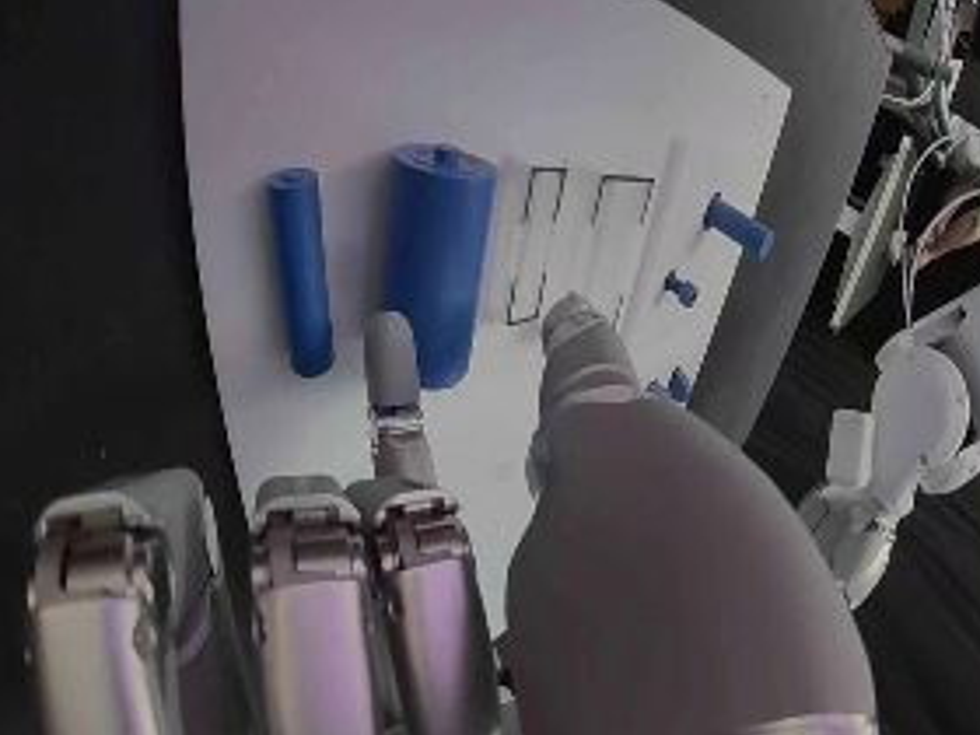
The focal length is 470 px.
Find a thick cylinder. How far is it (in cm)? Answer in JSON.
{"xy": [439, 239], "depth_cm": 13.2}
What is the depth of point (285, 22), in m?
0.10
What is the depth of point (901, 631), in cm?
107.4
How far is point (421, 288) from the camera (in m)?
0.14
